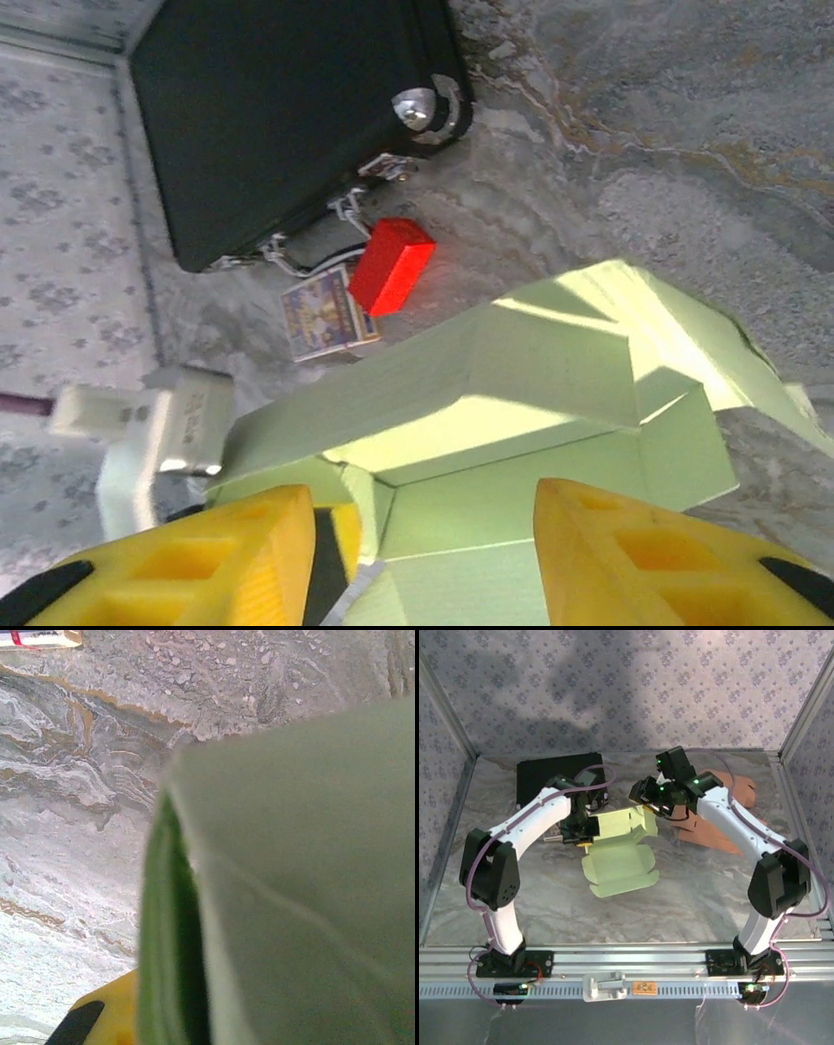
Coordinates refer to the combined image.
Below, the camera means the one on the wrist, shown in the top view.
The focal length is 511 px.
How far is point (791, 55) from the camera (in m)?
0.203
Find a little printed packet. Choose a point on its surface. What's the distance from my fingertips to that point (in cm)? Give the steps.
Where the fingertips would meet: pixel (424, 506), depth ≈ 9.3 cm
Little printed packet: pixel (322, 317), depth ≈ 39.0 cm
Forward = object depth - fingertip depth = 39.0 - 9.3 = 29.7 cm
Right of the fingertips ≈ -7.5 cm
Down from the fingertips ≈ -3.2 cm
Distance = √(forward² + right² + down²) = √(29.7² + (-7.5)² + (-3.2)²) = 30.8 cm
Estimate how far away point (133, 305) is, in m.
0.655
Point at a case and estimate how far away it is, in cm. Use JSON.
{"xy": [275, 118], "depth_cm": 31.9}
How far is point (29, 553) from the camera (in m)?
0.555
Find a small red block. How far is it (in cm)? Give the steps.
Location: (392, 263)
Edges: (364, 311), (413, 221)
Apparent span = √((413 - 364)² + (311 - 221)²) = 102 px
Actual span ≈ 6.8 cm
Depth = focal length × actual span / apparent span = 511 × 6.8 / 102 = 34.1 cm
